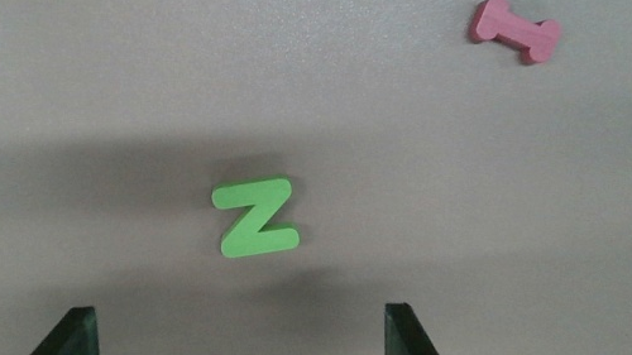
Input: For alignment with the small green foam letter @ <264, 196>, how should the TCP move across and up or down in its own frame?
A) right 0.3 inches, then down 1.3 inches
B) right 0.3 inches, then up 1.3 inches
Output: B) right 0.3 inches, then up 1.3 inches
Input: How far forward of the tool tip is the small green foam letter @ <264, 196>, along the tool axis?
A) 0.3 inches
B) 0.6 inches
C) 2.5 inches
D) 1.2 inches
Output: D) 1.2 inches
